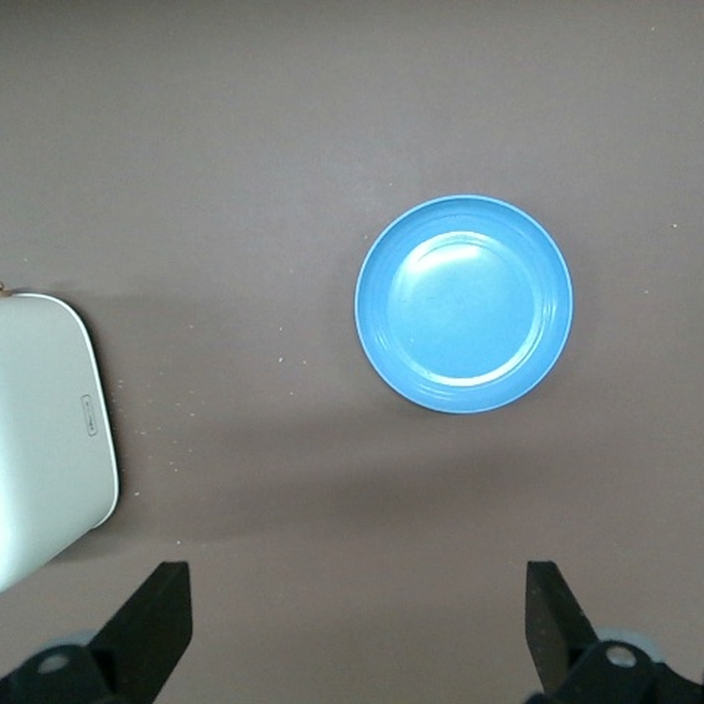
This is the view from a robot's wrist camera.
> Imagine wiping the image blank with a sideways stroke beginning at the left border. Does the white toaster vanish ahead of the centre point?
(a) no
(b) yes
b
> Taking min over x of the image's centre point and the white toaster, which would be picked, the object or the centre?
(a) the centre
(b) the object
b
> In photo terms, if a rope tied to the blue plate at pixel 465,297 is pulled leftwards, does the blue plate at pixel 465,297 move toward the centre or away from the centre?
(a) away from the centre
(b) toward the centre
b
